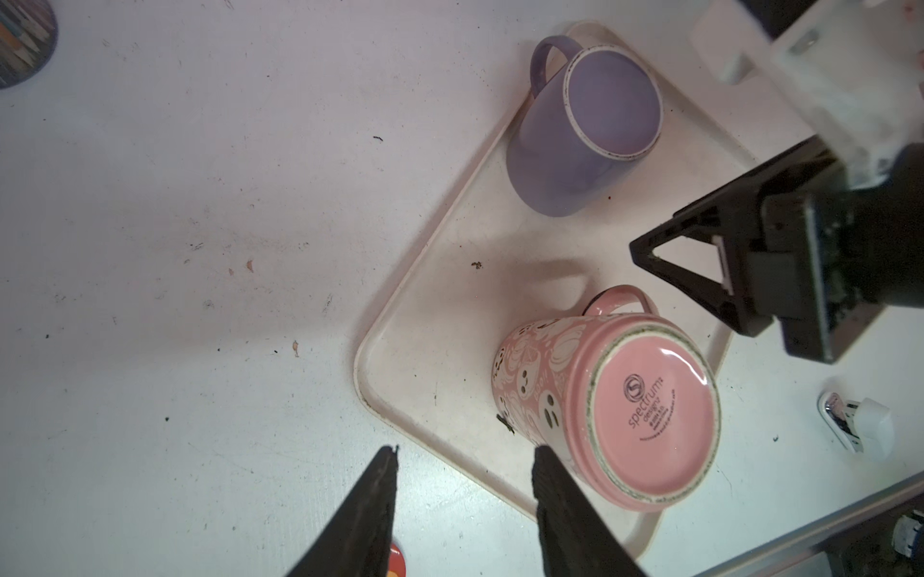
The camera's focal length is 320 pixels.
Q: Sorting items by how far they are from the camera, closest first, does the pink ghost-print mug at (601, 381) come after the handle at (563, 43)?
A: no
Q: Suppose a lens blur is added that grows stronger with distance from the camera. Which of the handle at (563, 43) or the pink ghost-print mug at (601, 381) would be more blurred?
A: the handle
